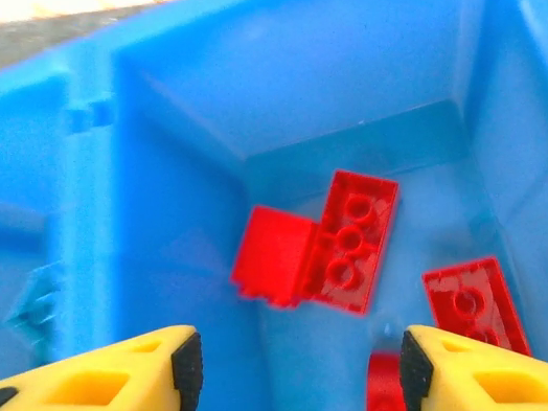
Can you tell how far the blue bin located at (274, 68) is from the camera, in cm? Digits only.
=> 17.1
Straight-line distance, the spot at pixel (88, 350) to the blue bin located at (274, 68), in cm? Digits only.
=> 12.4
The spot at pixel (90, 43) or the spot at pixel (73, 348), farther from camera?
=> spot at pixel (90, 43)
what depth is the spot at pixel (211, 143) at
(Unit: cm) Digits only.
=> 20.8
is the spot at pixel (88, 350) closer than 7 cm to the camera
=> nope
depth of the spot at pixel (174, 115)
(Unit: cm) Digits only.
=> 17.9
